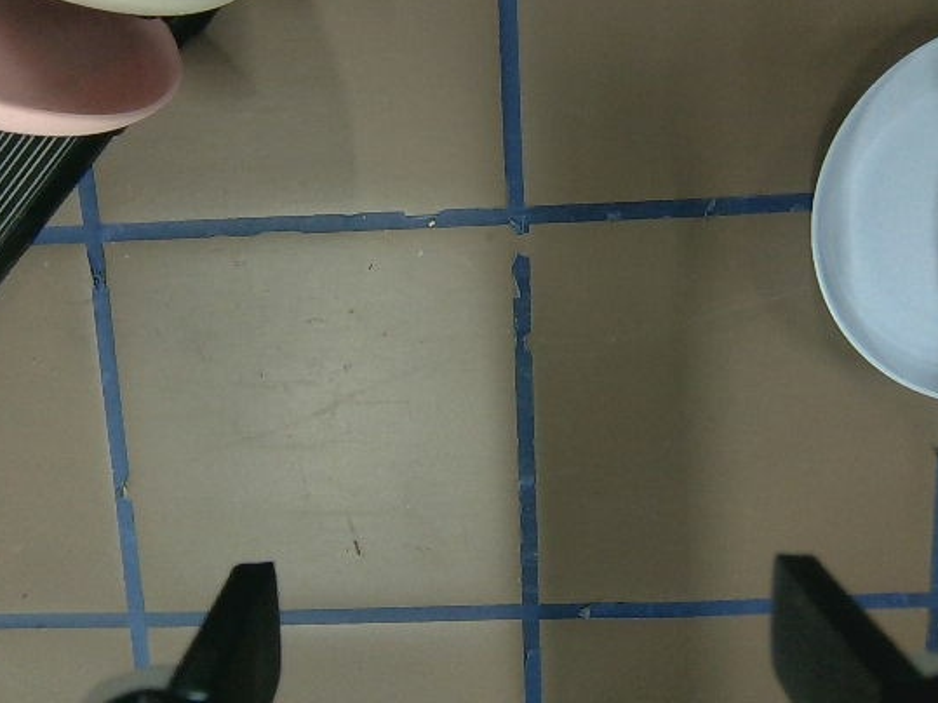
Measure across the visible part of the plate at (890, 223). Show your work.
Actual size: about 17.3 cm
Edges: (909, 54), (909, 387)
Size in the image = 387 - 54 = 333 px
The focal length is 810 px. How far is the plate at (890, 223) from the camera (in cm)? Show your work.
Distance from the camera = focal length * actual size / size in the image = 810 * 17.3 / 333 = 42.1 cm
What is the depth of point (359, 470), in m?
0.477
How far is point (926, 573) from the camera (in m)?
0.476
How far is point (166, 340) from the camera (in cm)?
46.8
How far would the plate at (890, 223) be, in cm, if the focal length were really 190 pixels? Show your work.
Distance from the camera = focal length * actual size / size in the image = 190 * 17.3 / 333 = 9.9 cm
